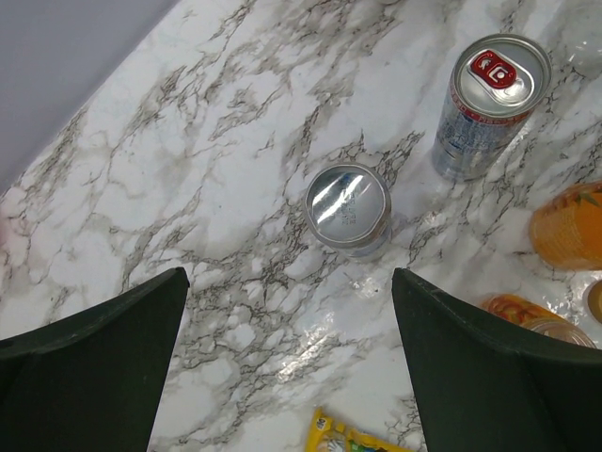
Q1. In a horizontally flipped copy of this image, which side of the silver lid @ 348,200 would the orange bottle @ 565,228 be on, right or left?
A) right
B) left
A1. B) left

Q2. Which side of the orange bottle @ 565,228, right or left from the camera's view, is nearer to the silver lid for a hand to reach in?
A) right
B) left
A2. B) left

